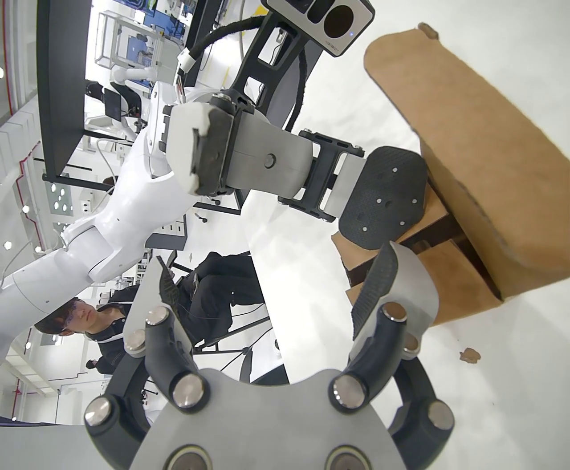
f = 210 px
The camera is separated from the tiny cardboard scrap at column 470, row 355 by 0.15m.
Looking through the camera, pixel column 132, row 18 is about 3.06m away.
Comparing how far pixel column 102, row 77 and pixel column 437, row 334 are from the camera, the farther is pixel column 102, row 77.
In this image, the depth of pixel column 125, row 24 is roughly 3.05m.
